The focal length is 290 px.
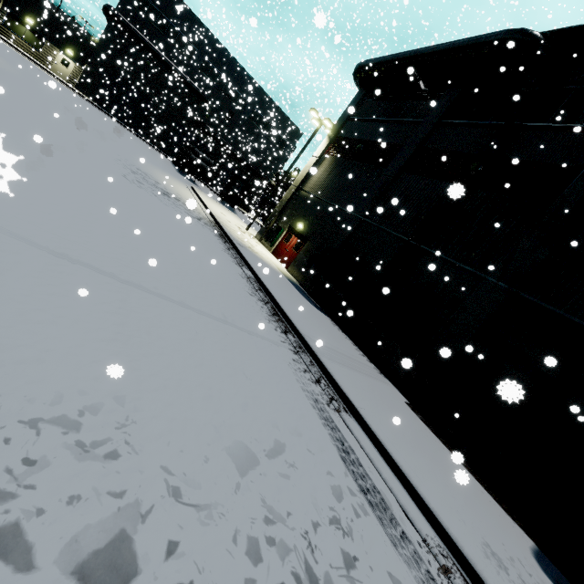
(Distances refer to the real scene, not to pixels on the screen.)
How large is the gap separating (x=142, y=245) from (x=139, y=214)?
2.51 m

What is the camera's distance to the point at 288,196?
2177 centimetres

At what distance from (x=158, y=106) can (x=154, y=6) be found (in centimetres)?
945

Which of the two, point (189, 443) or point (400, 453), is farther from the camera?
point (400, 453)

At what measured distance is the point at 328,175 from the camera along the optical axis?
64.3 feet

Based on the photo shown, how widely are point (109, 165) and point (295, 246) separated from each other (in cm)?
1076

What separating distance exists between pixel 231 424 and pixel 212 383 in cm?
71

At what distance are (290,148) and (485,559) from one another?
161ft

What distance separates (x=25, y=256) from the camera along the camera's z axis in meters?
3.93

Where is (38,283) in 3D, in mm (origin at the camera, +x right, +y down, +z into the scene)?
(-3194, -109, 3684)

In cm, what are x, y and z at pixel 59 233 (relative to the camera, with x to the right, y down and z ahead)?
(-400, -101, 502)

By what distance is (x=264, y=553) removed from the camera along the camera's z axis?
2641 millimetres

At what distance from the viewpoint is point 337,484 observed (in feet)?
13.6

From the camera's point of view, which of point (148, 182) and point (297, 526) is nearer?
point (297, 526)

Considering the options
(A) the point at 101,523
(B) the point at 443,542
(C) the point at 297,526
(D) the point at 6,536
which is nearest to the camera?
(D) the point at 6,536

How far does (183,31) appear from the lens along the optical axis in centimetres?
3416

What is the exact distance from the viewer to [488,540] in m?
5.11

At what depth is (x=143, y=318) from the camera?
450cm

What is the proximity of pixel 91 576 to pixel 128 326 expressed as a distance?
2.83 metres

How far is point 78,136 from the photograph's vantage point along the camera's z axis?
1298 cm

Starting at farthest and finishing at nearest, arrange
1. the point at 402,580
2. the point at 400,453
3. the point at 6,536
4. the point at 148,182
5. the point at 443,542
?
1. the point at 148,182
2. the point at 400,453
3. the point at 443,542
4. the point at 402,580
5. the point at 6,536

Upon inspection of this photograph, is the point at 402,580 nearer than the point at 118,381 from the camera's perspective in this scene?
No

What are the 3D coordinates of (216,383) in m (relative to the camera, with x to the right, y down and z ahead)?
(-1.11, 1.36, 4.32)
